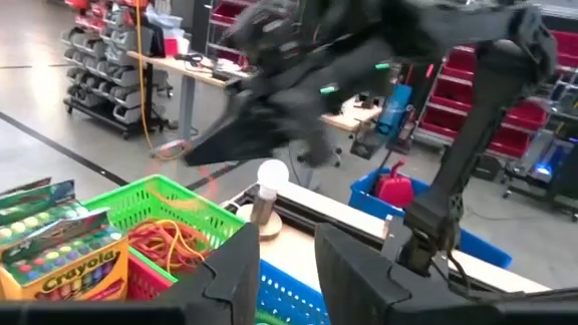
How far up or down in the gripper frame must the TCP shift to be aligned with the yellow crayon box at (63,265)? Answer in a sentence. The up/down move of the end effector in its own frame that lines it up with the yellow crayon box at (63,265) is 6.3 cm down.
Along the direction of approach, how far does the green-and-yellow crayon box at (1,220) lie ahead of the tips? Answer in a sentence. In the gripper's forward direction, the gap from the tips to the green-and-yellow crayon box at (1,220) measures 10.0 cm.
Need depth of the yellow crayon box at (63,265) from the camera. Answer in a sentence. The camera sees the yellow crayon box at (63,265) at a depth of 20.3 cm.
How far left/right must the TCP travel to sit in line with the green-and-yellow crayon box at (1,220)? Answer in a sentence. Compared with the fingertips, the green-and-yellow crayon box at (1,220) sits off to the side by 18.7 cm left.
left/right distance from the fingertips to the yellow crayon box at (63,265)
Answer in a sentence. Laterally, the yellow crayon box at (63,265) lies away from the gripper tips by 13.4 cm left.
